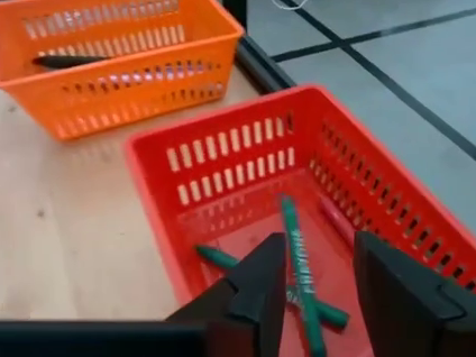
end-effector offset to the orange bin @ (155, 25) ... 12 cm left, then 7 cm up, then 25 cm forward
end-effector offset to the green pencil @ (332, 316) ... 1 cm right, then 6 cm down, then 5 cm forward
